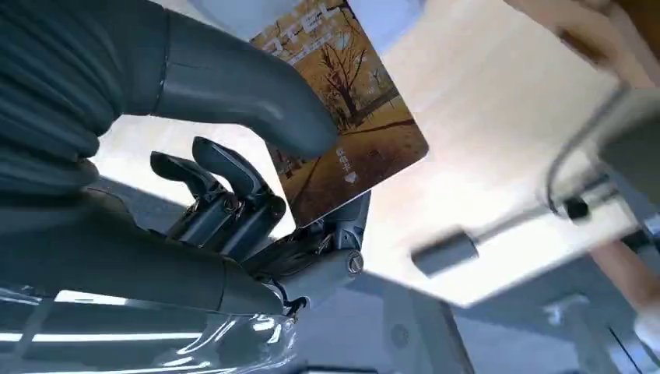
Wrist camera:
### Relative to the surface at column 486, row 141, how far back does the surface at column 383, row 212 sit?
~2in

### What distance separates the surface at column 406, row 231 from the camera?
~15in

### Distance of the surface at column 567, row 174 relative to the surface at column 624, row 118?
~3in

